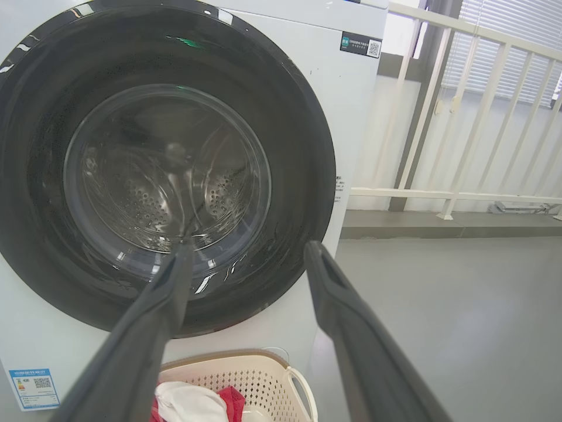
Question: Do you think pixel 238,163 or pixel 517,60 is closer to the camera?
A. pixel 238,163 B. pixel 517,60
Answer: A.

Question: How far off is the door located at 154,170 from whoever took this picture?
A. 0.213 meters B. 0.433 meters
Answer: B.

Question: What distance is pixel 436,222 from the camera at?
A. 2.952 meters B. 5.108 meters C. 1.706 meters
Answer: C.

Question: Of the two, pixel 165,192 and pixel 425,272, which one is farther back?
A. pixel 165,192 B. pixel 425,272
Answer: B.

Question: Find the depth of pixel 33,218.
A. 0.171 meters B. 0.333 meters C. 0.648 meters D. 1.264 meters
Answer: B.

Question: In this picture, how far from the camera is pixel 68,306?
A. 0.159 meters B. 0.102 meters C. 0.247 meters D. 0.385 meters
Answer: D.

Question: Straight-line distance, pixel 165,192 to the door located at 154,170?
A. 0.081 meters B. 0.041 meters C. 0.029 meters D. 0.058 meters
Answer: B.

